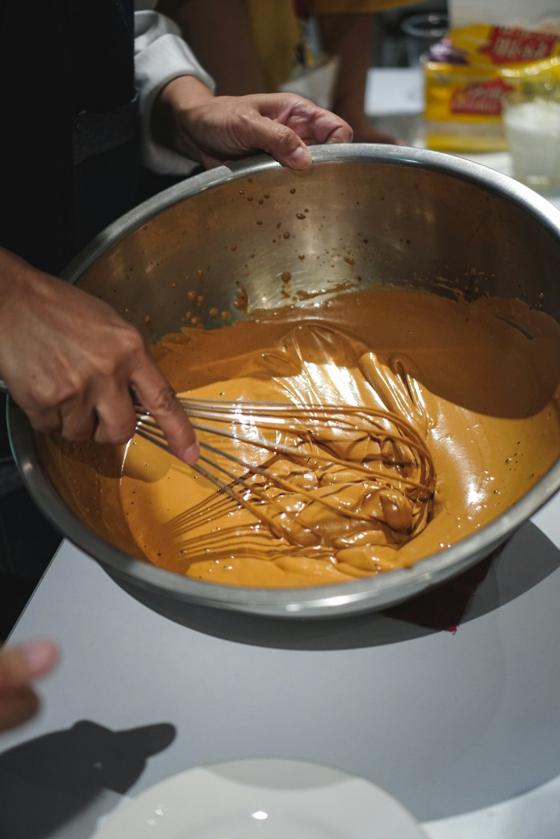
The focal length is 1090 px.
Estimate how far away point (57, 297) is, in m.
0.615
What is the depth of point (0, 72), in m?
0.718
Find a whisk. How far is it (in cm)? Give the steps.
Pixel: (307, 468)
Edge pixels: (136, 430), (433, 488)
Apparent size = sqrt((433 - 136)^2 + (488 - 430)^2) = 303 px
True size: about 20.0 cm
Depth = focal length * true size / apparent size = 1090 * 20.0 / 303 = 71.9 cm
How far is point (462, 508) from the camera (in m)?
0.686
